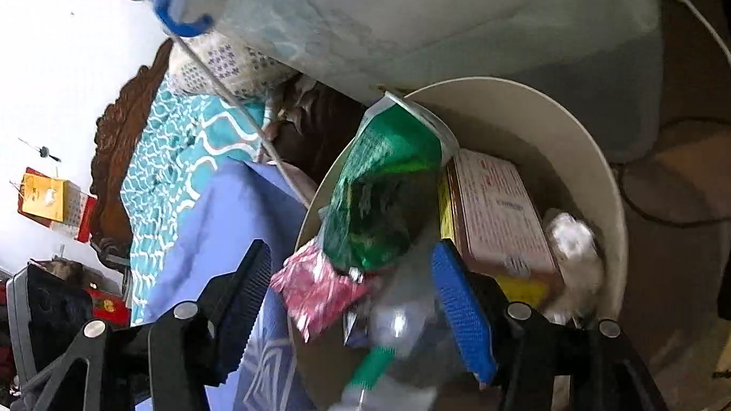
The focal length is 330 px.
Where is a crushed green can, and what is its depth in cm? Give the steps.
Position in the image: (383, 189)
Edges: (357, 270), (418, 115)
Apparent size = sqrt((418 - 357)^2 + (270 - 115)^2) = 167 px
Physical size: about 8.8 cm
Depth = focal length * physical size / apparent size = 330 * 8.8 / 167 = 17.4 cm
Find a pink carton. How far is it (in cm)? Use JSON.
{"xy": [500, 221], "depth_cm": 14.1}
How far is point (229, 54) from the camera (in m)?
0.425
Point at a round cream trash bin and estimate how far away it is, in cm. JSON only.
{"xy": [591, 168], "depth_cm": 11.6}
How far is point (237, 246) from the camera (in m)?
0.339
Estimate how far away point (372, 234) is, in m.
0.169
